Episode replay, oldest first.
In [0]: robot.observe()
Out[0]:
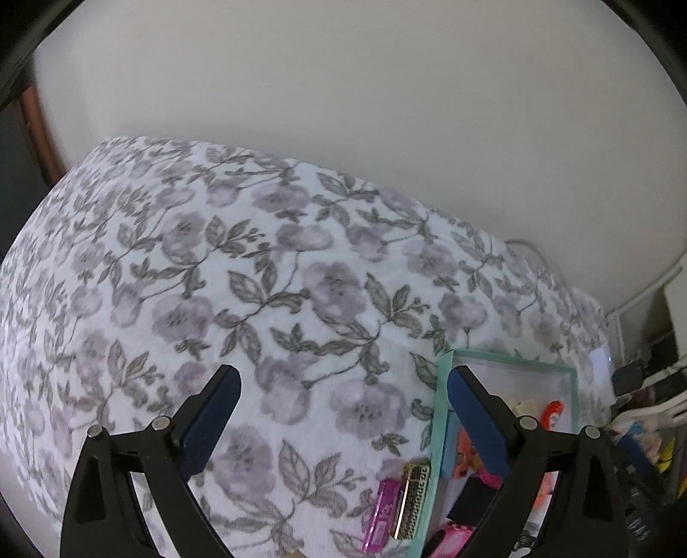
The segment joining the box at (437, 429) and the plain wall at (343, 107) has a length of 16.4 inches.
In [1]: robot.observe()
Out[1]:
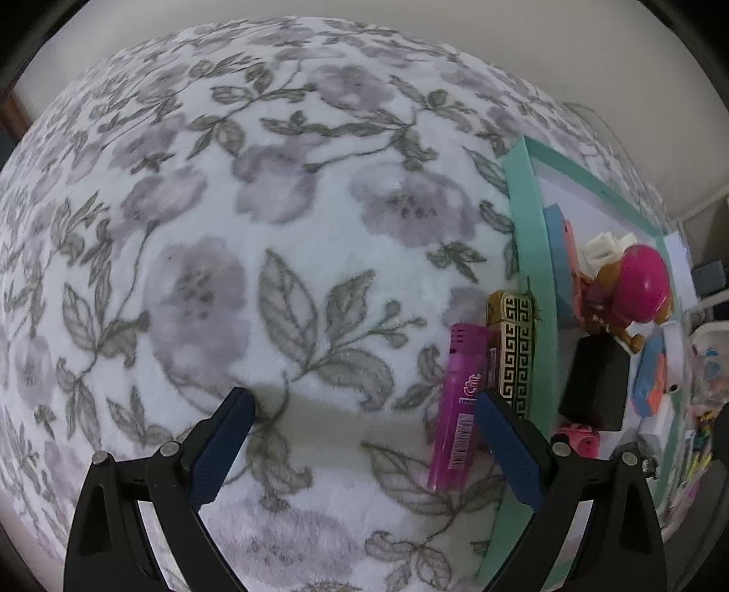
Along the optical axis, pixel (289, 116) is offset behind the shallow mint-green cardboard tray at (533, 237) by 0.8 inches.
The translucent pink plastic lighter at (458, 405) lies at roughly 4.5 inches from the camera.
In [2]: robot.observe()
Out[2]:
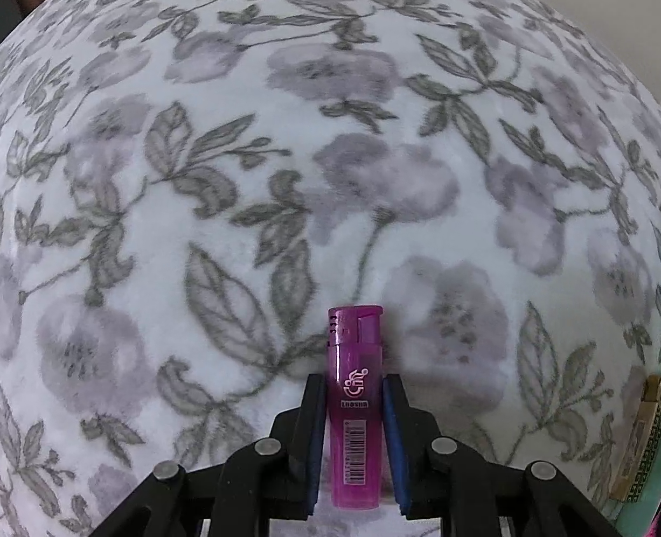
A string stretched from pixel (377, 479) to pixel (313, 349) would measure 2.3 inches.
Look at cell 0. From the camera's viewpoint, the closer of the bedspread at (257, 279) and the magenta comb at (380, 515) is the magenta comb.
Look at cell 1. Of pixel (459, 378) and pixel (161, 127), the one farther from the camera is pixel (161, 127).
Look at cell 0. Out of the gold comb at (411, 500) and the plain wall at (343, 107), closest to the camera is the gold comb.
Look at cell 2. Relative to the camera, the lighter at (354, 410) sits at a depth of 4.4 inches.
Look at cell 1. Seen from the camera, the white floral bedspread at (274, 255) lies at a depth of 5.0 inches.
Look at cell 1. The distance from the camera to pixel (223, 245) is 4.9 inches.
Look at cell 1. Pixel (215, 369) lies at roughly 4.4 inches from the camera.
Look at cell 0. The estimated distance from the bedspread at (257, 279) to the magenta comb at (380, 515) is 10.4 inches.
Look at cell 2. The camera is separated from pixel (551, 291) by 5.3 inches.
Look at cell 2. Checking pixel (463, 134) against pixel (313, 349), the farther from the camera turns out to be pixel (463, 134).
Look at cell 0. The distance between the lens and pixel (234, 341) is 9.3 inches.
